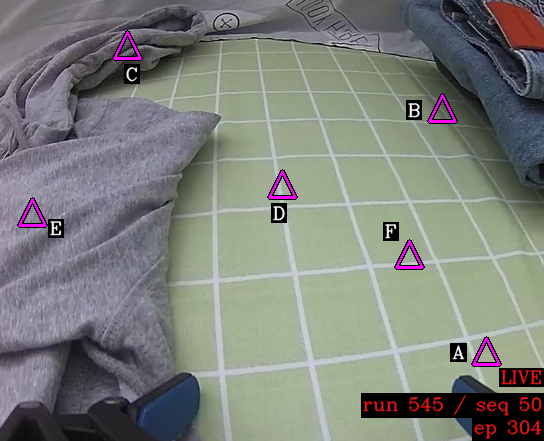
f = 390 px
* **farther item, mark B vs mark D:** mark B
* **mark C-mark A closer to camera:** mark A
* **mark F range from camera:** 20 centimetres
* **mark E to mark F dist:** 20 centimetres
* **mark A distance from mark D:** 15 centimetres
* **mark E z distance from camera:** 18 centimetres
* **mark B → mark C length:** 28 centimetres
